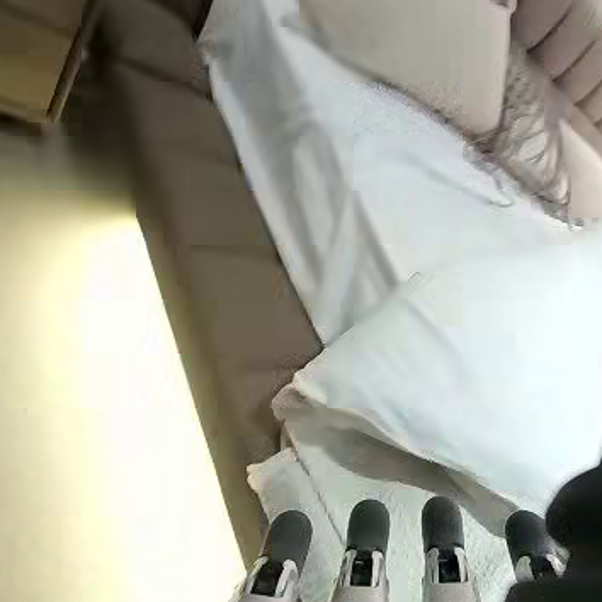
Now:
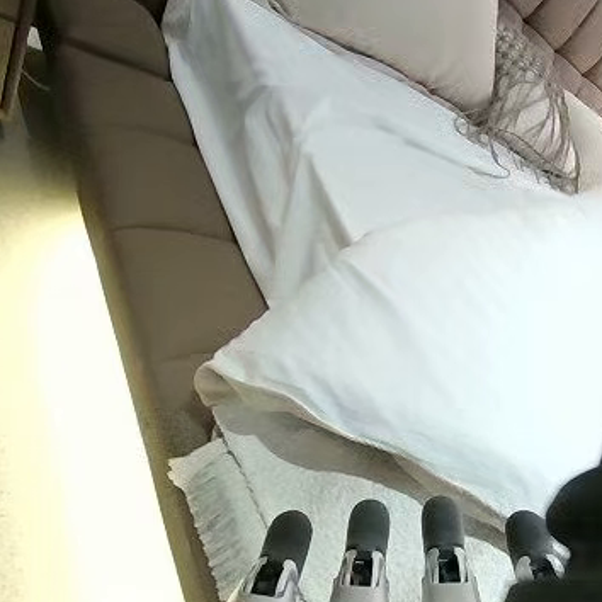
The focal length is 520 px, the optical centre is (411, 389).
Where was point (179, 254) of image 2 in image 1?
[234, 273]
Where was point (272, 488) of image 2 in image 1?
[337, 494]
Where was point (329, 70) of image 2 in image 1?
[364, 104]
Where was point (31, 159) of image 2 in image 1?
[73, 163]
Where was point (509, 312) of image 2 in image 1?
[538, 349]
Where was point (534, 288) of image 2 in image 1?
[556, 327]
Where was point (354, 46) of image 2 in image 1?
[381, 77]
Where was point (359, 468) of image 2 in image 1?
[414, 478]
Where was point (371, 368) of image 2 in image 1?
[432, 396]
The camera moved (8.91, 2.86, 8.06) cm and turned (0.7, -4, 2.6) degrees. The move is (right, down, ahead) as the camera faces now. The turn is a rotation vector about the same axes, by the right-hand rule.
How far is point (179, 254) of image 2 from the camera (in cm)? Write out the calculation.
Same point in image 1: (234, 273)
Lens distortion: small
With the camera's turn undone = (234, 273) rotated by (-0.7, 4, -2.6) degrees = (269, 289)
Shift in x = 269 - 179 = 90 px
Pixels from centre = 269 - 411 = -142 px
Depth = (focal length · move right - pixels from centre · move ahead) / shift = (520 · 8.91 - (-142) · 8.06) / 90 = (4633.2 - (-1144.52)) / 90 = 5777.72 / 90 = 64.2 cm
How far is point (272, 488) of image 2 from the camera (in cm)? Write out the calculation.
Same point in image 1: (337, 494)
Lens distortion: small
With the camera's turn undone = (337, 494) rotated by (-0.7, 4, -2.6) degrees = (379, 502)
Shift in x = 379 - 272 = 107 px
Pixels from centre = 379 - 411 = -32 px
Depth = (focal length · move right - pixels from centre · move ahead) / shift = (520 · 8.91 - (-32) · 8.06) / 107 = (4633.2 - (-257.92)) / 107 = 4891.12 / 107 = 45.7 cm
